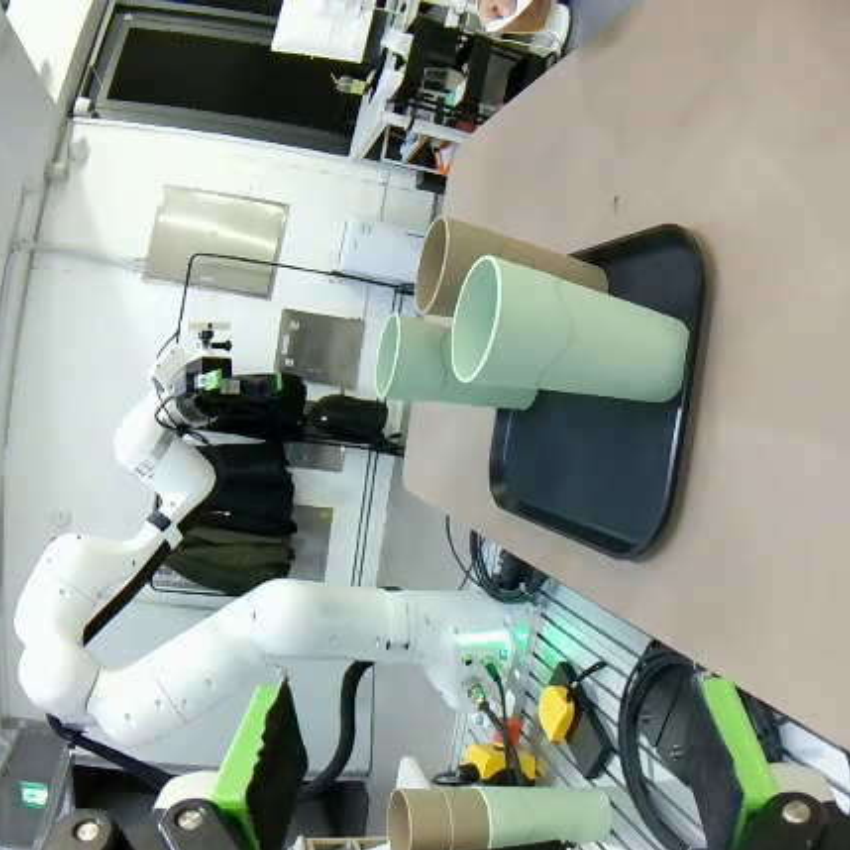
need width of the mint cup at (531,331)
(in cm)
Looks like 7.2 centimetres.
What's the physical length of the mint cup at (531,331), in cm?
My estimate is 16.6 centimetres.
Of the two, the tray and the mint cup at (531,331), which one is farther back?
Probably the tray.
